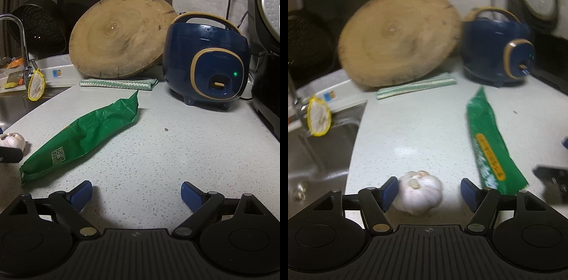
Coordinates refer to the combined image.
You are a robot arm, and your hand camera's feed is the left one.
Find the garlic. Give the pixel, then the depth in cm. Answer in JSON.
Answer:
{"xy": [12, 140], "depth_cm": 17.5}

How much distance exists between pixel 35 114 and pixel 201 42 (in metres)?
0.383

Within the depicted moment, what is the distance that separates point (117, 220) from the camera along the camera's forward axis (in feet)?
0.432

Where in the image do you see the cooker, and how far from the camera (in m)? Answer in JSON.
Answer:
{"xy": [207, 64], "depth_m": 0.260}

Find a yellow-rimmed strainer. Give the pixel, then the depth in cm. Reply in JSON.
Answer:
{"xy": [35, 86], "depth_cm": 48.8}

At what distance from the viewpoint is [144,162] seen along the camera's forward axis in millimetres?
196

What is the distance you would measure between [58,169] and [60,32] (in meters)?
0.601

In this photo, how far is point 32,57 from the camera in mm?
602

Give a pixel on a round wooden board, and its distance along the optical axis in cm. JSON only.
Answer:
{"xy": [120, 38], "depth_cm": 43.1}

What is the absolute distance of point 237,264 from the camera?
0.105ft

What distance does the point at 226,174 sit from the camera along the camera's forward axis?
6.99 inches

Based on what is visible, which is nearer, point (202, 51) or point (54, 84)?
point (202, 51)

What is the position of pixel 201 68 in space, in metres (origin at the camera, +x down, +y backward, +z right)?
(-0.135, -0.268, 0.115)

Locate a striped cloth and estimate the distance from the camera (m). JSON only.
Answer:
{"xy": [118, 83], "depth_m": 0.440}

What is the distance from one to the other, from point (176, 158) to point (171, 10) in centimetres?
43.9

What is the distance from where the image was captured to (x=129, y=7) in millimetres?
388

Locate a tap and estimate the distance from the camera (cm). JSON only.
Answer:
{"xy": [23, 53], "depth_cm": 44.4}

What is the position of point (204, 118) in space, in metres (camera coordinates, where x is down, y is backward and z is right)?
(-0.044, -0.300, 0.128)

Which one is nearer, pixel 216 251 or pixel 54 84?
pixel 216 251

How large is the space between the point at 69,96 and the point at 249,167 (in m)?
0.432

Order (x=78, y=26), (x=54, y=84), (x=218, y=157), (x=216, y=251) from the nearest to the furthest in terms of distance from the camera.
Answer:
(x=216, y=251) < (x=218, y=157) < (x=78, y=26) < (x=54, y=84)

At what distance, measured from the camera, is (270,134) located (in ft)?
0.858

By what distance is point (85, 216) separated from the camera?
0.132 metres
